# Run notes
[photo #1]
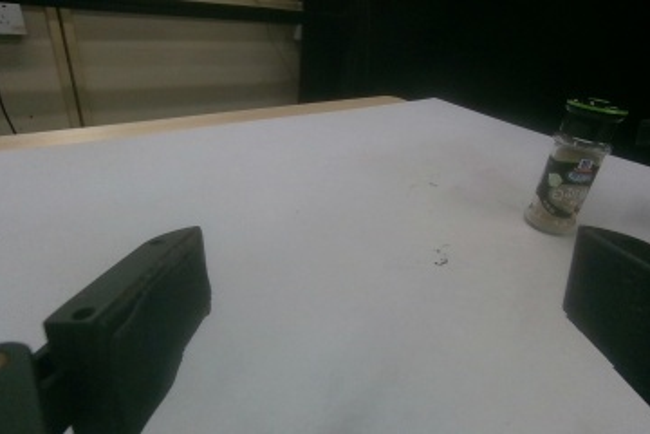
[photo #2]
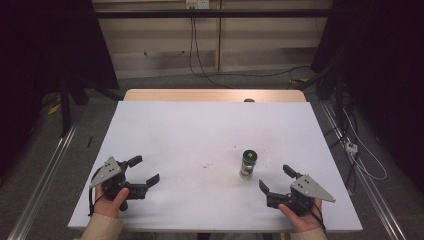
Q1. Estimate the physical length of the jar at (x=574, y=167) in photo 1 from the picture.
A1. 11.1 cm

